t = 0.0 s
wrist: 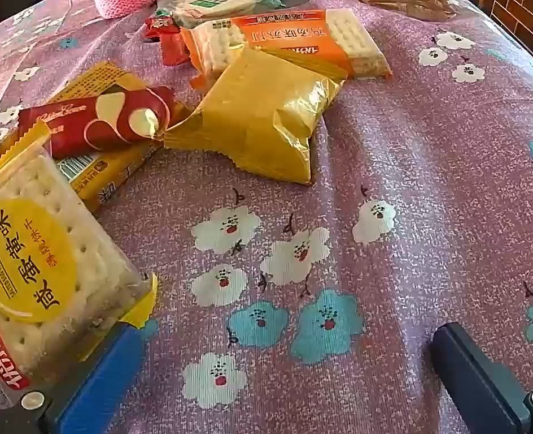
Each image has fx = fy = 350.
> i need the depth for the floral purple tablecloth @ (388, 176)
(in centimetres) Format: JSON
{"value_cm": 13.9}
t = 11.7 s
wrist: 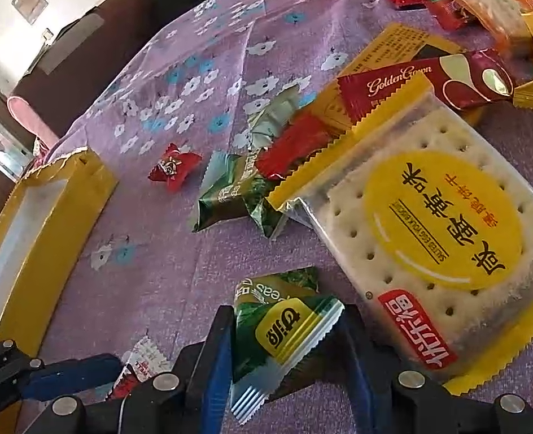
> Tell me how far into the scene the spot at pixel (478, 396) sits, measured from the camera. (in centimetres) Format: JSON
{"value_cm": 8.5}
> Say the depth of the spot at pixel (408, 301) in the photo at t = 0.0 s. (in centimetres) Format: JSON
{"value_cm": 10.7}
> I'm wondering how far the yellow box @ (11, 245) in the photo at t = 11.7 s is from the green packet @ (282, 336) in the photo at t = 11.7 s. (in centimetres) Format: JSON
{"value_cm": 45.2}
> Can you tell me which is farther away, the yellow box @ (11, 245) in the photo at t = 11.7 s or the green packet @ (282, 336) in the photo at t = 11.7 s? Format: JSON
{"value": "yellow box"}
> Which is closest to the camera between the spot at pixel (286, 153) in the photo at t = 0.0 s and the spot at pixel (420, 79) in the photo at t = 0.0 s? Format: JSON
{"value": "spot at pixel (286, 153) in the photo at t = 0.0 s"}
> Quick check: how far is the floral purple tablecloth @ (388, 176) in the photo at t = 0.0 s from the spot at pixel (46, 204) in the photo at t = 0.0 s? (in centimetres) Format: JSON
{"value_cm": 13.5}
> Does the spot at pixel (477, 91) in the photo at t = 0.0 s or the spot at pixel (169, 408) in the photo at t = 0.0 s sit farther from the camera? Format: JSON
{"value": "spot at pixel (477, 91) in the photo at t = 0.0 s"}
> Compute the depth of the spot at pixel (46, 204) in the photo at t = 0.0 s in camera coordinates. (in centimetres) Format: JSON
{"value_cm": 10.8}
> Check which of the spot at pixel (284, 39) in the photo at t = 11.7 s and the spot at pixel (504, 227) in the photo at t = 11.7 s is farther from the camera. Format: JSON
{"value": "spot at pixel (284, 39) in the photo at t = 11.7 s"}
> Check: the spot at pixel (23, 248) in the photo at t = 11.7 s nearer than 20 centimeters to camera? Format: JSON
{"value": false}
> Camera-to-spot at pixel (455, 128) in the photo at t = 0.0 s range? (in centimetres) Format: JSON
{"value_cm": 15.4}
